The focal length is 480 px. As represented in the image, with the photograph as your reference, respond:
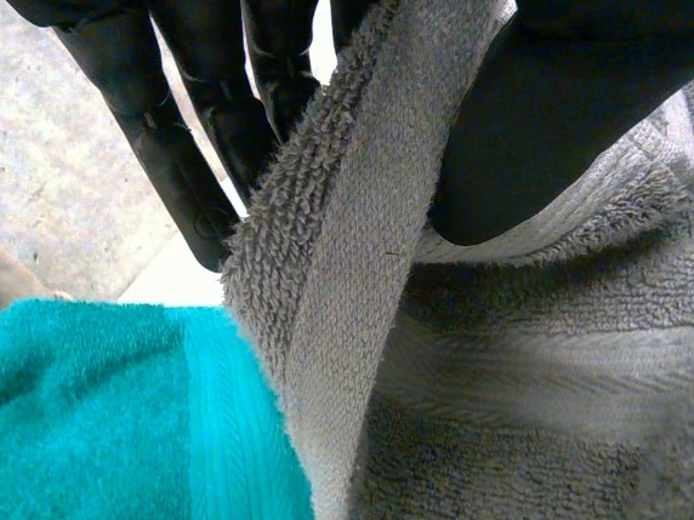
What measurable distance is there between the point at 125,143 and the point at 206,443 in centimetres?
46.7

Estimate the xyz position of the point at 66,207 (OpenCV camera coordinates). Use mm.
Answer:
(-318, -59, 538)

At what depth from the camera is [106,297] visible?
57.0 centimetres

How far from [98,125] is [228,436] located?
477mm

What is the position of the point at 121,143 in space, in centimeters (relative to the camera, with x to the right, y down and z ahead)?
(-26.6, -13.8, 56.3)

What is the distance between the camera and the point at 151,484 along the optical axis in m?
0.193

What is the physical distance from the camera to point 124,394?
0.230m

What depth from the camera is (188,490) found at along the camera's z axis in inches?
7.48

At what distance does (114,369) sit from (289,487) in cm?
11.3

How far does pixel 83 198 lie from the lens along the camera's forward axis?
54.6cm

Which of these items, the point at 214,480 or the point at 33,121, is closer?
the point at 214,480

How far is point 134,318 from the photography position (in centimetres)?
24.8

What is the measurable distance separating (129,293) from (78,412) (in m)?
0.369

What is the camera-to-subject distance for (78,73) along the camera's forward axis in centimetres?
53.0

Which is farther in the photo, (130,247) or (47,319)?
(130,247)

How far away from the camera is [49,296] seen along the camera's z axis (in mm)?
416

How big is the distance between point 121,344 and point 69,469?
0.061 metres

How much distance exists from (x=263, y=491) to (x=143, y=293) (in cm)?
40.9

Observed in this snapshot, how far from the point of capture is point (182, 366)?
0.238 metres

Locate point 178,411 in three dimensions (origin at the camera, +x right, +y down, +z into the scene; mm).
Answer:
(-78, 70, 219)

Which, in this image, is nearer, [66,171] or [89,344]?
[89,344]
